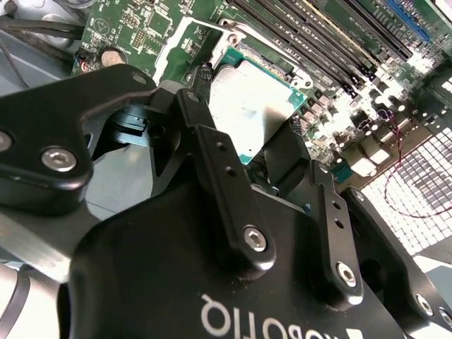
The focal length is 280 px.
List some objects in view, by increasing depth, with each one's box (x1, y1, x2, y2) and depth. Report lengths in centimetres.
1. black memory slot: [279, 0, 368, 71]; 21.9 cm
2. blue memory slot: [386, 0, 431, 42]; 22.4 cm
3. black memory slot: [336, 0, 412, 61]; 23.0 cm
4. green computer motherboard: [73, 0, 452, 165]; 24.1 cm

